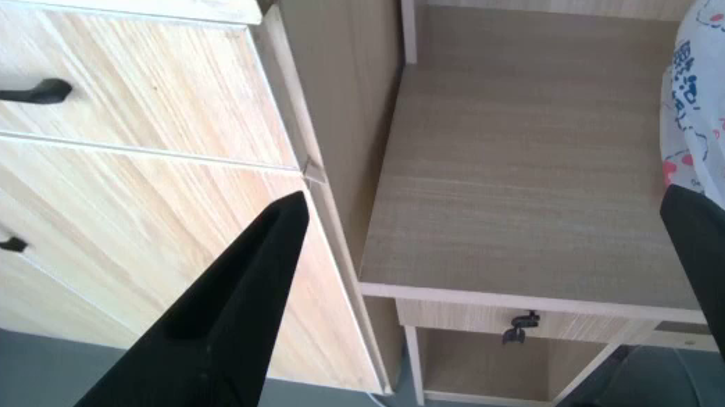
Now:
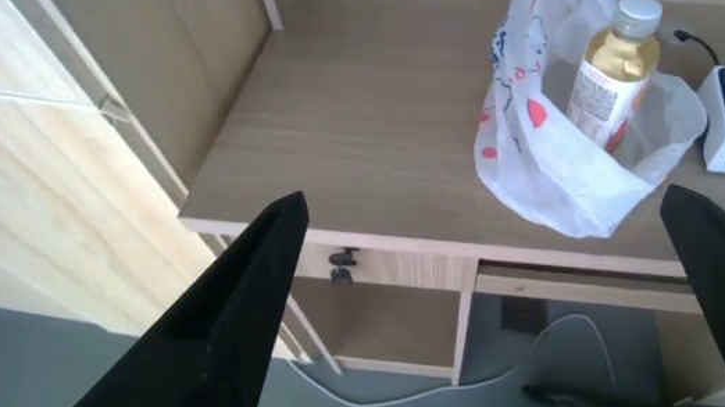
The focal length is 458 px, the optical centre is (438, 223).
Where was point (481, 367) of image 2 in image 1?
hidden
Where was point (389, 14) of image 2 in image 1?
[523, 45]
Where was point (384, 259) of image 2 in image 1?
[557, 319]
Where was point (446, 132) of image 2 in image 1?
[620, 180]
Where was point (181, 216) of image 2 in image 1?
[359, 278]
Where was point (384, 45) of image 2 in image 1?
[527, 80]
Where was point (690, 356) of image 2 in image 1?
out of view
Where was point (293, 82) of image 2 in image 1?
[444, 124]
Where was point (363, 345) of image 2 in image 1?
[452, 378]
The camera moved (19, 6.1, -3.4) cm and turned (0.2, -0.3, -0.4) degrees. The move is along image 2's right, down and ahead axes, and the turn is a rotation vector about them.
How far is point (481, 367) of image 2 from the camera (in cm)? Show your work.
Same point in image 1: hidden, so can't triangulate
Depth ≈ 104.6 cm
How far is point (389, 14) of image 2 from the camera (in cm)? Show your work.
Same point in image 1: (523, 45)
Lens distortion: small
With the camera's turn undone = (523, 45) rotated by (-0.2, 0.3, 0.4) degrees = (527, 47)
Parallax in x = 527 - 389 = 138 px
Pixels from centre = 527 - 438 = 89 px
Depth = (focal length * move right - pixels from centre * move ahead) / parallax = (458 * 19 - 89 * (-3.4)) / 138 = (8702 - (-302.6)) / 138 = 9004.6 / 138 = 65.3 cm
